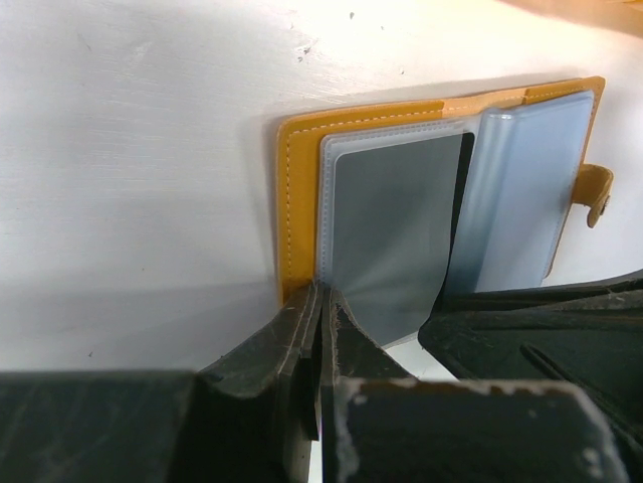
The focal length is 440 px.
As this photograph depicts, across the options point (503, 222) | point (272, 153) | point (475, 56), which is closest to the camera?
point (272, 153)

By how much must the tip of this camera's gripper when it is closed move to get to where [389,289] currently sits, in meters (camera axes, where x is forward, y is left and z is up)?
(0.017, -0.026, 0.000)

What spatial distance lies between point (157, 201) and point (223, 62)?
39 mm

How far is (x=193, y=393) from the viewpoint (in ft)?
0.12

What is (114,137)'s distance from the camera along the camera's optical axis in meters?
0.10

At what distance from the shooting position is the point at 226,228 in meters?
0.13

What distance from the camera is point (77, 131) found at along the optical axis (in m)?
0.10

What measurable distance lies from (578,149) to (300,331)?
0.517ft

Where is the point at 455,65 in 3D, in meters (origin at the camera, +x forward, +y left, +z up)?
(0.149, -0.046, 0.061)

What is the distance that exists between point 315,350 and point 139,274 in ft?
0.18

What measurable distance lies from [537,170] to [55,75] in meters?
0.16

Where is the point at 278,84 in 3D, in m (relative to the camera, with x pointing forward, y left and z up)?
(0.120, 0.012, 0.043)

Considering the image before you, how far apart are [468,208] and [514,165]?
0.076 ft

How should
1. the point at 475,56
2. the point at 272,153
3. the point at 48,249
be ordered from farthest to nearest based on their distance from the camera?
the point at 475,56 → the point at 272,153 → the point at 48,249

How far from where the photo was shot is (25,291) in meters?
0.11

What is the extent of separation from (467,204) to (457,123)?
3.3 centimetres

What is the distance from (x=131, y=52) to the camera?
0.326 ft

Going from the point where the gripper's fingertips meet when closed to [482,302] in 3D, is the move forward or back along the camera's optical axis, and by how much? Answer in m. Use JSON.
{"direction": "forward", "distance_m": 0.029}

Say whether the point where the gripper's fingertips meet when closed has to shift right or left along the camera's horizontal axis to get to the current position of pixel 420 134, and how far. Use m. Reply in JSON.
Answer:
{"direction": "right", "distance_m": 0.032}

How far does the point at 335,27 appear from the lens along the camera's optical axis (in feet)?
0.40

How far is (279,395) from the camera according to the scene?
2.54 inches

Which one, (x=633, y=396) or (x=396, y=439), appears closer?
(x=396, y=439)

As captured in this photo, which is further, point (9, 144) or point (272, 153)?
point (272, 153)

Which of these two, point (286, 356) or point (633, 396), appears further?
point (633, 396)

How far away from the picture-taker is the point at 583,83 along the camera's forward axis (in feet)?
0.61

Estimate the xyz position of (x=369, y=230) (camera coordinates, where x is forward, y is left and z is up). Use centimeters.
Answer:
(14.8, -1.6, 0.4)

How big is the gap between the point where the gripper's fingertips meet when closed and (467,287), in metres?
0.07
